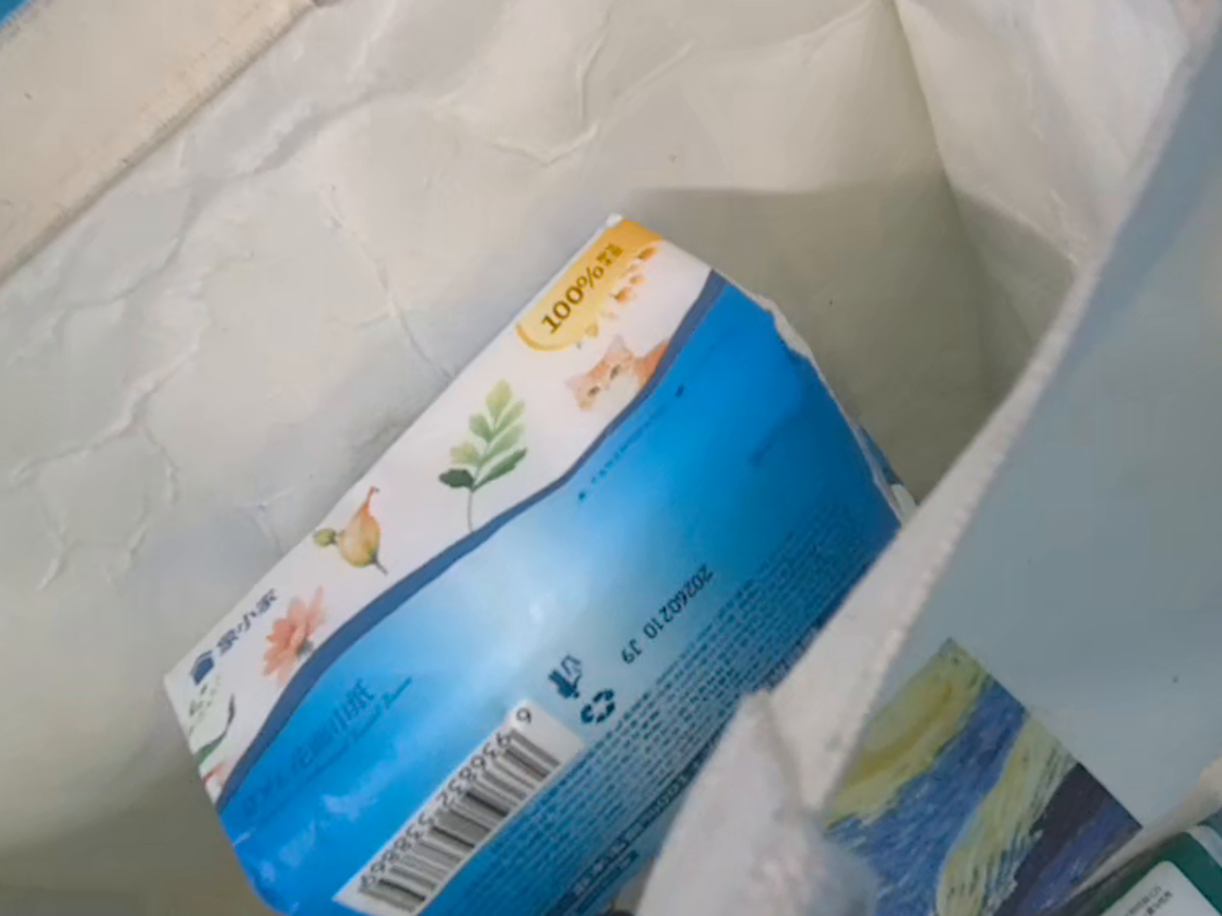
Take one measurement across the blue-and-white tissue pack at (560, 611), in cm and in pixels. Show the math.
True size ≈ 13.5 cm
Endpoints: (273, 906), (809, 357)
Size in pixels = √((809 − 273)² + (906 − 357)²) = 767 px
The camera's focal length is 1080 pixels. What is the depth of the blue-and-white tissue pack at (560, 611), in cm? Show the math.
Depth = focal length × true size / size in pixels = 1080 × 13.5 / 767 = 19.0 cm
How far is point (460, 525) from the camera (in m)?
0.206
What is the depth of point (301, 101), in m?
0.207
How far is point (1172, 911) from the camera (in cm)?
29.1
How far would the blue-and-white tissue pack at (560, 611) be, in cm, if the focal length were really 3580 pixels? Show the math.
Depth = focal length × true size / size in pixels = 3580 × 13.5 / 767 = 63.0 cm
